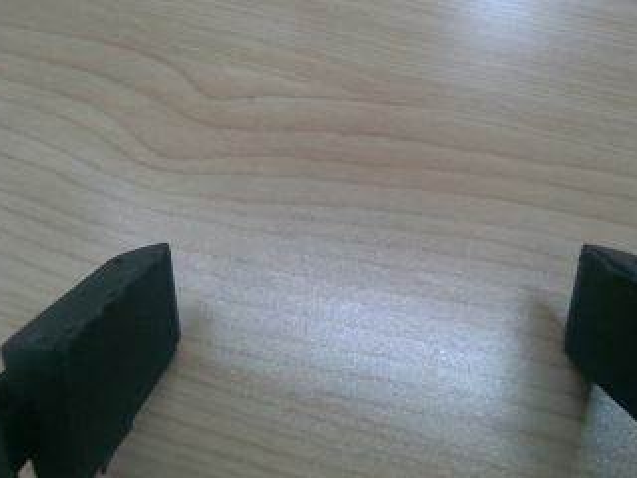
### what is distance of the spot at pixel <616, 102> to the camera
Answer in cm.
12.9 cm

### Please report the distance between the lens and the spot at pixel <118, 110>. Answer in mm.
133 mm

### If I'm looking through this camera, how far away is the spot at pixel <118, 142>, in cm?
12.8 cm

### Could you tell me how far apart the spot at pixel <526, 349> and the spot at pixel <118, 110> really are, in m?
0.131 m

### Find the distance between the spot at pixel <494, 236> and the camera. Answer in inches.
4.3 in

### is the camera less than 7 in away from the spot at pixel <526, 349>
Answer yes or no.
Yes

